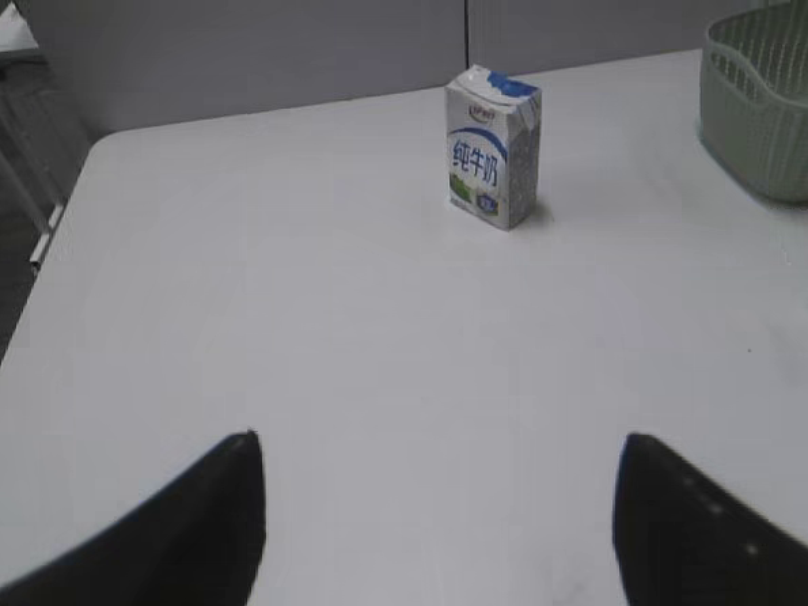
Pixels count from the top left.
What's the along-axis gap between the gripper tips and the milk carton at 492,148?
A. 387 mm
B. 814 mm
A
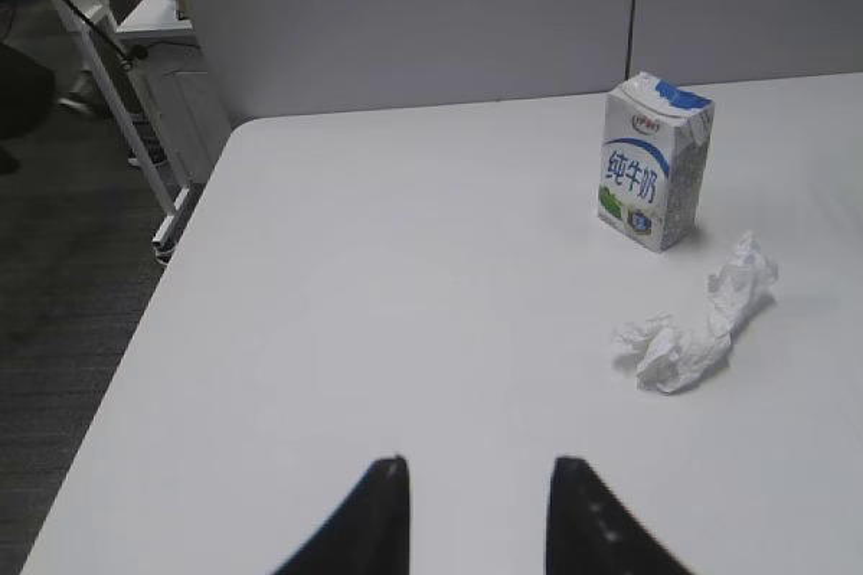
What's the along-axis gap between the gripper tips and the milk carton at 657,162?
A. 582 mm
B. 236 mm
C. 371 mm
C
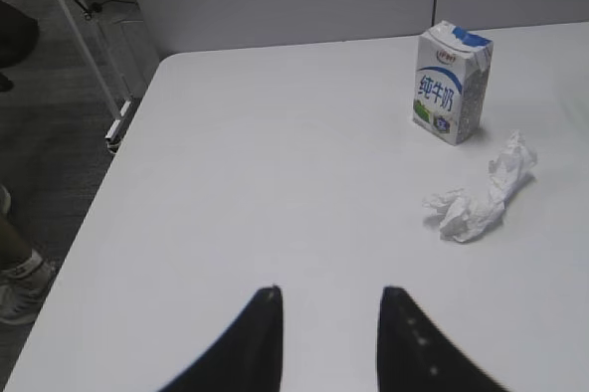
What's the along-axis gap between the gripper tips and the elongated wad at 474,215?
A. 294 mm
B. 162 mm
A
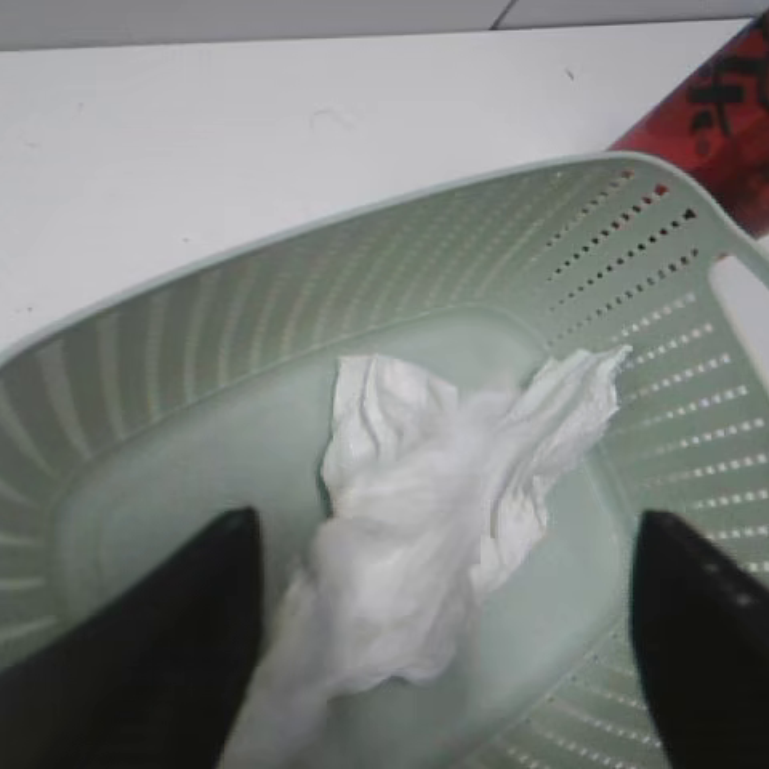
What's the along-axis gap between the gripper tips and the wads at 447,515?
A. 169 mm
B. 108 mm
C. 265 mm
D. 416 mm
B
